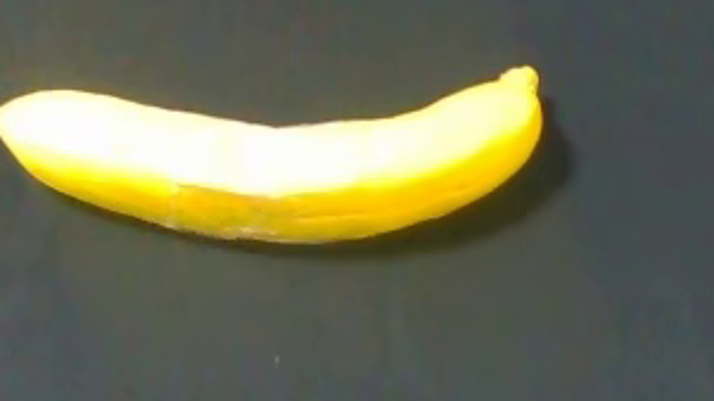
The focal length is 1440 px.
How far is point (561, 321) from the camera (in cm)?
46.7
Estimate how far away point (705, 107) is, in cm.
52.7
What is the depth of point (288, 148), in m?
0.471
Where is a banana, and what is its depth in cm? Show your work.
Position in the image: (200, 174)
Opposite edges: (30, 174), (532, 149)
Span in the image = sqrt((532 - 30)^2 + (174 - 149)^2) = 503 px
Physical span: about 17.2 cm
Distance from the camera = focal length * physical span / span in the image = 1440 * 17.2 / 503 = 49.2 cm
